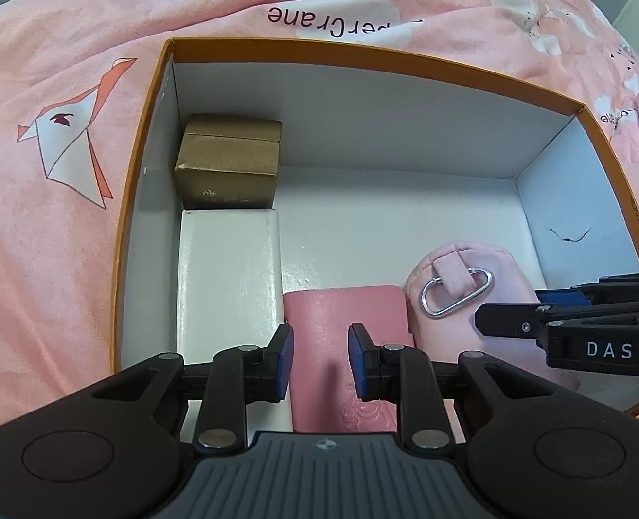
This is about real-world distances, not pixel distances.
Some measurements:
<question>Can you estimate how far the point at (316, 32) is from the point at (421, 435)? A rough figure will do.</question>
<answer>About 38 cm, straight-line.</answer>
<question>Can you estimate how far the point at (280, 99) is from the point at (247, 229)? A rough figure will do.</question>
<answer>About 8 cm, straight-line.</answer>
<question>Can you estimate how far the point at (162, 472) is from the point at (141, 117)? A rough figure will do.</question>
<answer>About 13 cm, straight-line.</answer>
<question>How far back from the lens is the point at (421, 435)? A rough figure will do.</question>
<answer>That's 6 cm.</answer>
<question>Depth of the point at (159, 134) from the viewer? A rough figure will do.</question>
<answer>The camera is 16 cm from the point at (159, 134).</answer>
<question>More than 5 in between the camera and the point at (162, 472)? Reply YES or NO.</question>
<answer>NO.</answer>
